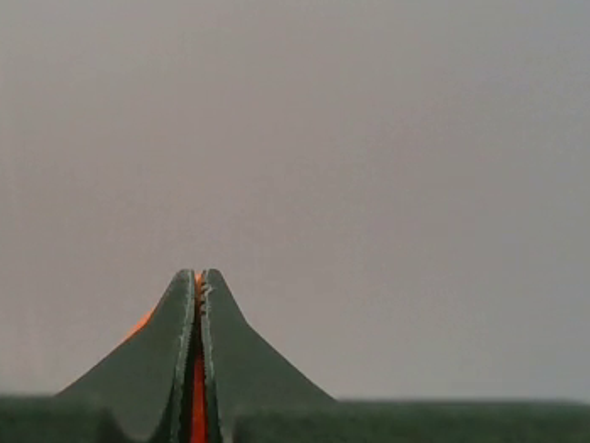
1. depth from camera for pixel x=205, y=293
Roughly 12 cm.
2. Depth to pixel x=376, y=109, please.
About 65 cm.
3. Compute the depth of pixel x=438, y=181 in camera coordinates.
It's roughly 66 cm from the lens.
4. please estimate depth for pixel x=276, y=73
It's about 66 cm away.
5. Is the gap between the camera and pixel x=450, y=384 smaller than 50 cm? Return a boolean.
false
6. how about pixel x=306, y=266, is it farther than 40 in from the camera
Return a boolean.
false
